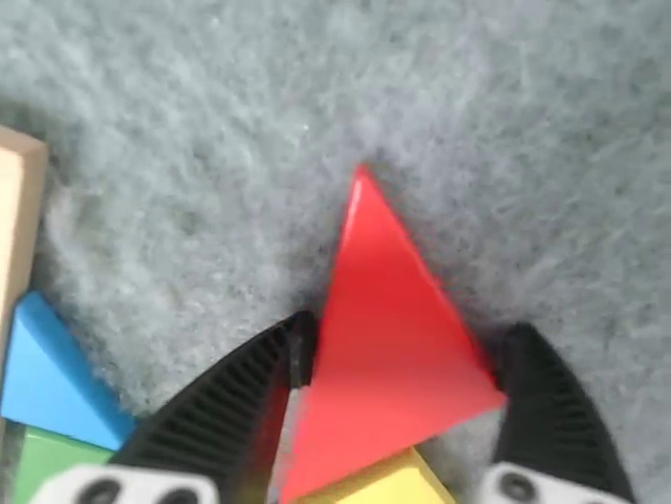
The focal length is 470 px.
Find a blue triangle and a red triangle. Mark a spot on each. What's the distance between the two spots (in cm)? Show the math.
Blue triangle: pixel (52, 393), depth ~ 11.3 cm
Red triangle: pixel (402, 375), depth ~ 11.1 cm
Difference in the image plane ~ 8.3 cm
Depth difference = 11.3 - 11.1 = 0.2 cm
Total distance = sqrt(difference in the image plane**2 + depth difference**2) = sqrt(8.3**2 + 0.2**2) = 8.3 cm
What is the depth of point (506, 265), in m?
0.108
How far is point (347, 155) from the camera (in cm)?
9.8
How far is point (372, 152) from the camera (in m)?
0.098
